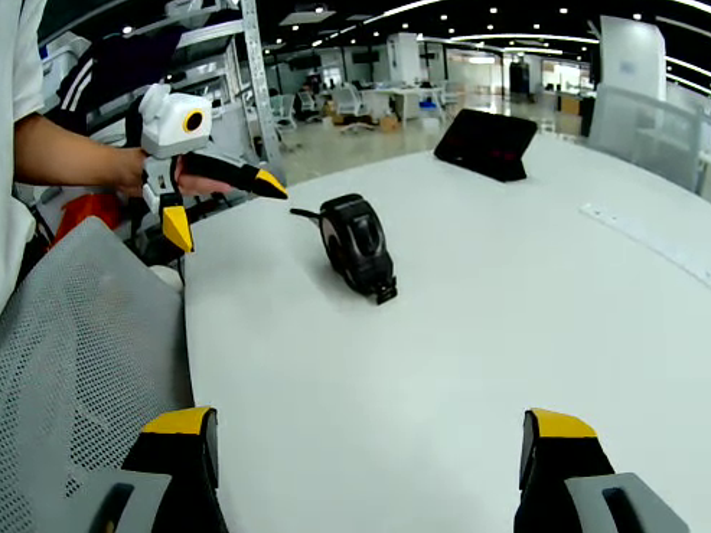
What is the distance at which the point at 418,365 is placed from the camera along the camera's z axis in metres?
0.225

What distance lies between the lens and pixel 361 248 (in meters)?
0.278

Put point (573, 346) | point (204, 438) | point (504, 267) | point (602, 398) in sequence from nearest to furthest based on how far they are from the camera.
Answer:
point (204, 438)
point (602, 398)
point (573, 346)
point (504, 267)

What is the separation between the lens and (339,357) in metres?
0.242

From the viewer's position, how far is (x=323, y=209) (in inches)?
11.96

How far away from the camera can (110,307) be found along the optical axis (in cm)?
20.9

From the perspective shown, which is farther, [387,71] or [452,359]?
[387,71]

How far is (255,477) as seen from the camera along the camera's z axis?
16.1cm

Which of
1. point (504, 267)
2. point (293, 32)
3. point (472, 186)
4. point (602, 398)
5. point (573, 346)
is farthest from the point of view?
point (293, 32)

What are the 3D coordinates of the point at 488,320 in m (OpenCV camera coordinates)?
(0.117, 0.049, 0.250)

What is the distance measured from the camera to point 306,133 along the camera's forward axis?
4606 millimetres

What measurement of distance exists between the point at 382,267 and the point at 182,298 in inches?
10.45

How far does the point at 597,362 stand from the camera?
18.6 cm

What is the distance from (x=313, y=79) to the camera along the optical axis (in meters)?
4.852

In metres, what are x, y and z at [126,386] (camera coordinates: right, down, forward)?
(-0.184, 0.096, 0.179)

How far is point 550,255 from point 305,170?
10.112 feet

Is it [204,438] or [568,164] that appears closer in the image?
[204,438]

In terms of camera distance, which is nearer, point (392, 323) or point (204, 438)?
point (204, 438)

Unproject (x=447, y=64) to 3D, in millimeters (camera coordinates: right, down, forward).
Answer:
(1672, -3773, 4581)

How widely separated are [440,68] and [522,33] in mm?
1876

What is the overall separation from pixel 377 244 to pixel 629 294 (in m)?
0.286

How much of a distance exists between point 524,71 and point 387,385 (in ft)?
20.552

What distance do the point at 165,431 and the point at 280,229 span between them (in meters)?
0.389
